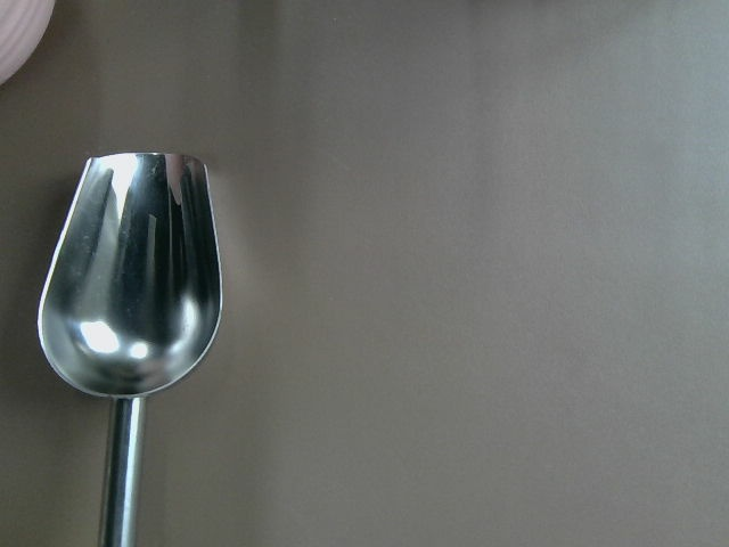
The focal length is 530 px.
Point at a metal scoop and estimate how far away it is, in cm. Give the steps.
Location: (131, 275)
Edges: (38, 319), (194, 366)
Apparent size = sqrt((194 - 38)**2 + (366 - 319)**2) = 163 px
Real size ~ 8.6 cm
Depth = focal length * real size / apparent size = 530 * 8.6 / 163 = 28.0 cm
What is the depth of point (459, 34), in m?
0.342
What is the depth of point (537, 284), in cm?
33.5
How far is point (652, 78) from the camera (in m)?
0.346
